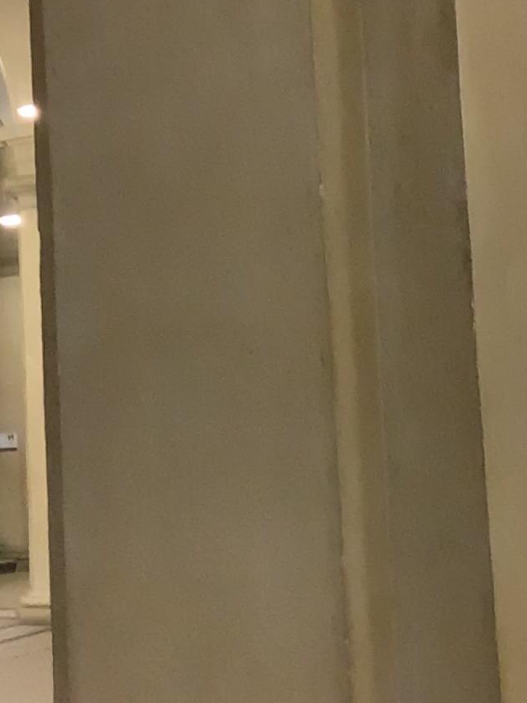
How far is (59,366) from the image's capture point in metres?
2.37

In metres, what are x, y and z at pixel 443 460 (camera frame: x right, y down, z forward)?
(0.29, 0.18, 2.18)

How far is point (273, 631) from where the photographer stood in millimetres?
2125

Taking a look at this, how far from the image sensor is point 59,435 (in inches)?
93.4

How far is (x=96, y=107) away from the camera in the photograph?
234 cm

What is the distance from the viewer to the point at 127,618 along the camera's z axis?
227 cm

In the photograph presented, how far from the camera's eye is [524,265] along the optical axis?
2.46 m

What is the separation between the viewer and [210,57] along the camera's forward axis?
221 cm

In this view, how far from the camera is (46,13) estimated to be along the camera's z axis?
93.3 inches

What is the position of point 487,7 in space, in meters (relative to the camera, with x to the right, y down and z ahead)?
(0.39, -0.60, 2.27)

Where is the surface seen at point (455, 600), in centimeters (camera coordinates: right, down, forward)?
(31, 40, 218)

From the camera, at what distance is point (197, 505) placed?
87.0 inches

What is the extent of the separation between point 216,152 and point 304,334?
34 centimetres
